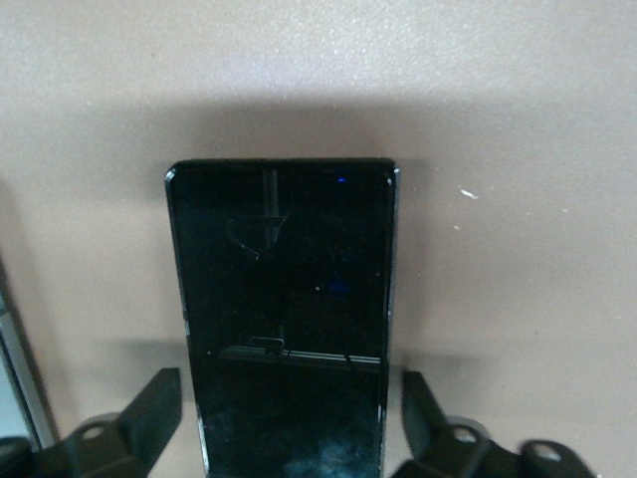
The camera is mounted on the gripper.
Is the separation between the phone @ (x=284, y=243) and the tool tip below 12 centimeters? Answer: Yes.
